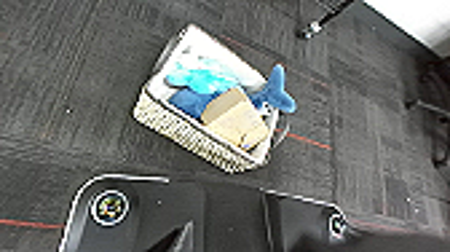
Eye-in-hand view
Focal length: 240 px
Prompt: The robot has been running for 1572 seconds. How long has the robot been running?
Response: The robot has been running for 1572 seconds.

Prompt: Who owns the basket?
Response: I can't tell from the photo who owns the basket.

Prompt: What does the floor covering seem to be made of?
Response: It seems to be made of carpet.

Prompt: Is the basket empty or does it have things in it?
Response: It has things in it.

Prompt: From this photo, how wide is the brown box at <237, 119>?
Response: 0.118m

